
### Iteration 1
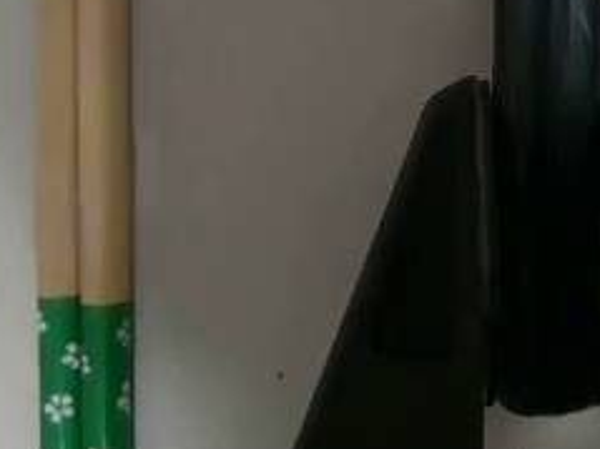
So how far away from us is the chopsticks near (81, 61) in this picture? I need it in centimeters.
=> 12.3 cm

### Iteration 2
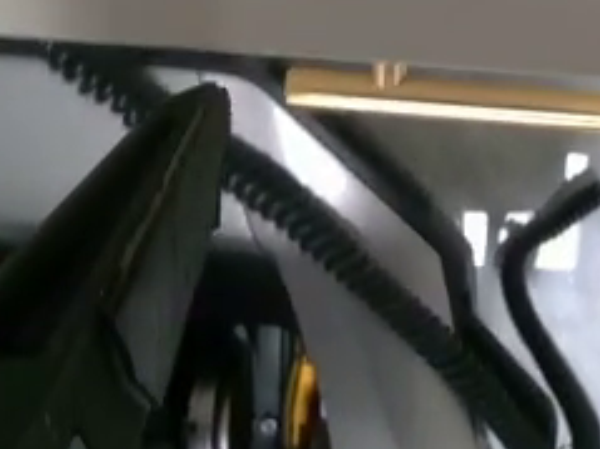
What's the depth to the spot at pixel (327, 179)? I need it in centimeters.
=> 44.7 cm
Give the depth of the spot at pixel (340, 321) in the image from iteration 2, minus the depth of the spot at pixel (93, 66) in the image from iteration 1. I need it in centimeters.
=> 35.3 cm
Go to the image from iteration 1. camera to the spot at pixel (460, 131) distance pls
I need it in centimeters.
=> 10.0 cm

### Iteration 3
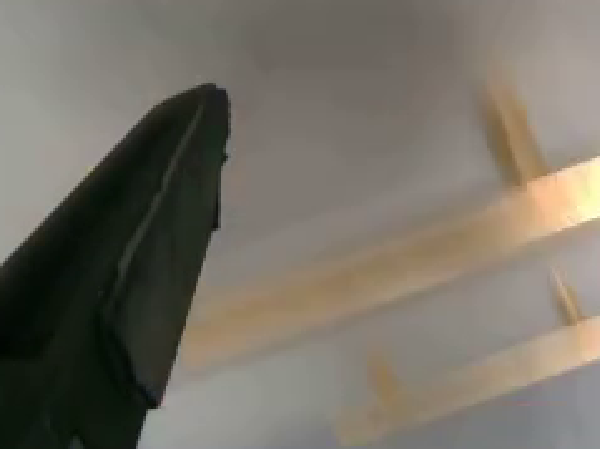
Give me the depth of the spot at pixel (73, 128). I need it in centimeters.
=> 20.9 cm

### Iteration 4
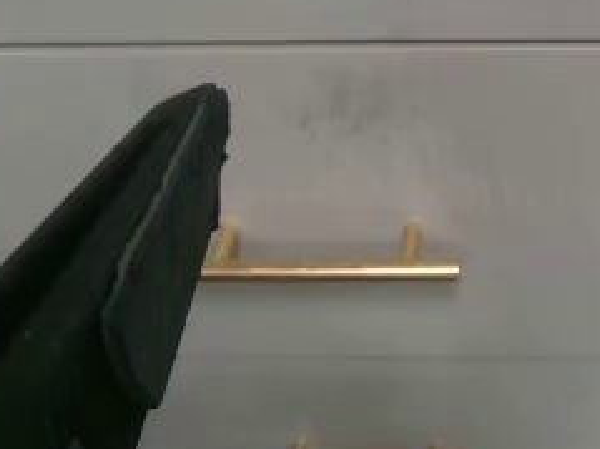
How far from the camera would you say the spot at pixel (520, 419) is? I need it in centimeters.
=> 58.4 cm
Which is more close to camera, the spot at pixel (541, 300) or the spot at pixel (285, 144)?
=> the spot at pixel (285, 144)
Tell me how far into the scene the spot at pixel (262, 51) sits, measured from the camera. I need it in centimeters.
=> 37.0 cm
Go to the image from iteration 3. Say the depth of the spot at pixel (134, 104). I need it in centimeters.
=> 20.4 cm

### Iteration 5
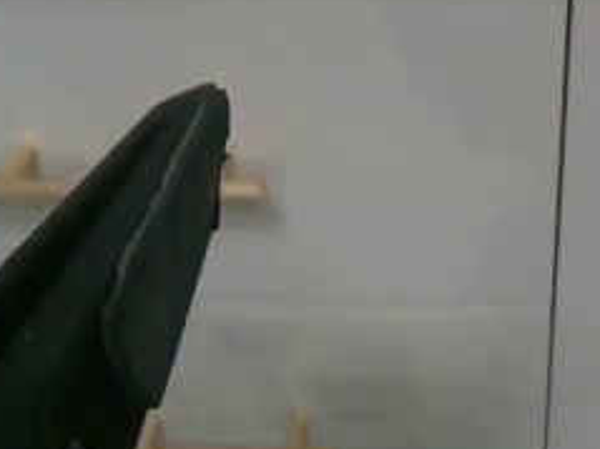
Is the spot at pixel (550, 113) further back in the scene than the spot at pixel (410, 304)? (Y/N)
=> N
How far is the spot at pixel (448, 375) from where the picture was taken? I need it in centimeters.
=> 56.4 cm
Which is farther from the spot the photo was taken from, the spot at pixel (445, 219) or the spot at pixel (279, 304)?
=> the spot at pixel (279, 304)
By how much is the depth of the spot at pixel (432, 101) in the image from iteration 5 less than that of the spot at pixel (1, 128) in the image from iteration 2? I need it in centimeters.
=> 10.0 cm
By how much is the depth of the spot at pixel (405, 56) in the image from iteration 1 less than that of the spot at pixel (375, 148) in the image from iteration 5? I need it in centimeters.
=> 28.8 cm
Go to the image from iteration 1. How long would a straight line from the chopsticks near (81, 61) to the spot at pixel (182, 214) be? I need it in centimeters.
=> 2.6 cm
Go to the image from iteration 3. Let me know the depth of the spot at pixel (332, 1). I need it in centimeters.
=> 18.3 cm
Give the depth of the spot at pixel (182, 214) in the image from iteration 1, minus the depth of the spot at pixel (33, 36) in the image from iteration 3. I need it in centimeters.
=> -5.3 cm
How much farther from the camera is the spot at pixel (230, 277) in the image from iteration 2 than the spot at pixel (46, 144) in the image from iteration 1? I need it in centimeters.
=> 36.0 cm
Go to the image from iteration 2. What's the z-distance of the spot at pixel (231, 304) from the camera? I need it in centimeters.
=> 50.0 cm
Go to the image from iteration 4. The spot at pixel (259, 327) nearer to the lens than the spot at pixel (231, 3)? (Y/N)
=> N
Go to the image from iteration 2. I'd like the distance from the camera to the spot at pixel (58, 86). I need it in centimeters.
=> 45.6 cm
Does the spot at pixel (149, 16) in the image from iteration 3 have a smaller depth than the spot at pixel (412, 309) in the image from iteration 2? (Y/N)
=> Y
